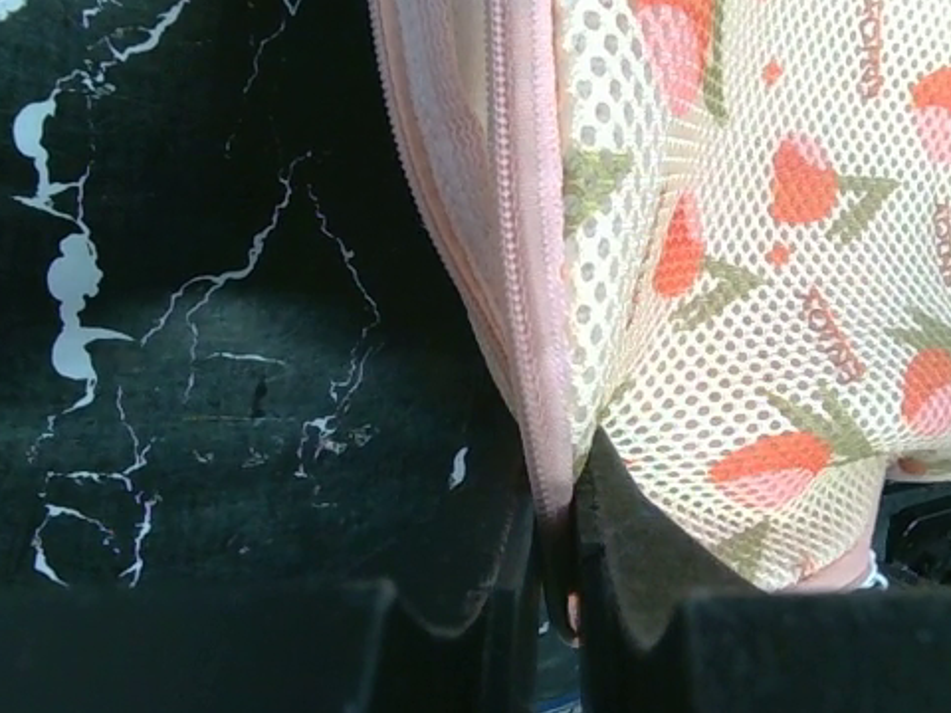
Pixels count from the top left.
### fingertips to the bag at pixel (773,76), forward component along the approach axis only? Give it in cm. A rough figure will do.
7 cm.

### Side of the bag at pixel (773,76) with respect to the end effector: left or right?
Right.

